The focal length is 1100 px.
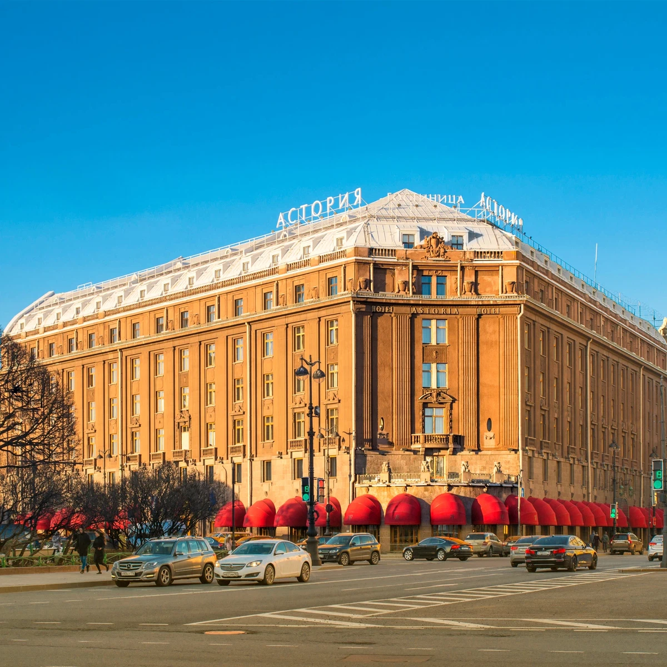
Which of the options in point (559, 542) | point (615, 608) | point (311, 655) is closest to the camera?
point (311, 655)

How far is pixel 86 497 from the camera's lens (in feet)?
224

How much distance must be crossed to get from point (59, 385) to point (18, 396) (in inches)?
430

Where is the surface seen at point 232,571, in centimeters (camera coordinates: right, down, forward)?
(-341, 801, 3703)

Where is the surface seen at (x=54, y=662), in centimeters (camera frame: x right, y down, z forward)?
(-435, 512, 1716)

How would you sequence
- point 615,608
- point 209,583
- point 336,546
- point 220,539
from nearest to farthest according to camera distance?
point 615,608 → point 209,583 → point 336,546 → point 220,539

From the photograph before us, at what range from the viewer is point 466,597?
1240 inches

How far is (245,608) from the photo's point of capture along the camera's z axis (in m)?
27.7

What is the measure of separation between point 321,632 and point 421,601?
29.6ft

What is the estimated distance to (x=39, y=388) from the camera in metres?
55.6

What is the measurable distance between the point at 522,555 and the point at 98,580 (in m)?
21.2

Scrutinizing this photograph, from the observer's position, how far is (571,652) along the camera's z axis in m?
18.2

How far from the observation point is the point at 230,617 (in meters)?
25.1

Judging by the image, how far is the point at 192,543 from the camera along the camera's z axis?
39312 millimetres

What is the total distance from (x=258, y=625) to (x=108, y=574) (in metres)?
21.5

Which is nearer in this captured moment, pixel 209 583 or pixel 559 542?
pixel 209 583

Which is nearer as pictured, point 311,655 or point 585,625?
point 311,655

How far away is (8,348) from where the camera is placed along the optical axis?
55156mm

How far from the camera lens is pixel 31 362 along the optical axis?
184 ft

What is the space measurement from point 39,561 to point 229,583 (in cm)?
1162

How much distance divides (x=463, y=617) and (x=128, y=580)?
15702mm

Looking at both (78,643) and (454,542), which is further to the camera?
(454,542)

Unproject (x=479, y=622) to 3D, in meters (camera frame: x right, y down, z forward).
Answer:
(3.17, 6.25, 23.81)
